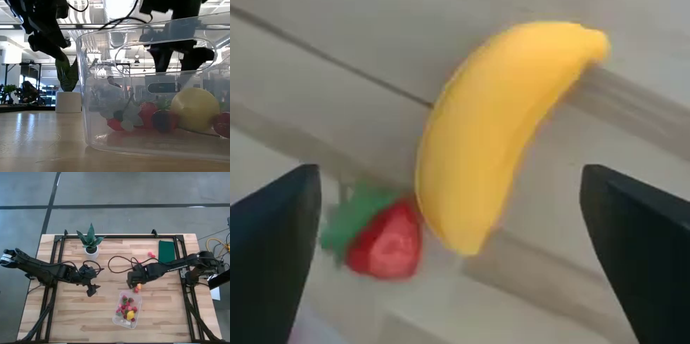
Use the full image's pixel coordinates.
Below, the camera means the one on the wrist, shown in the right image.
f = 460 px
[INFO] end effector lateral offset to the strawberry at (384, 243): left 0.024 meters
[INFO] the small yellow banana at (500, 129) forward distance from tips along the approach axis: 0.044 meters
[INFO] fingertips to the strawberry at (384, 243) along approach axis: 0.042 meters
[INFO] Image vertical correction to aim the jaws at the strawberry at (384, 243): down
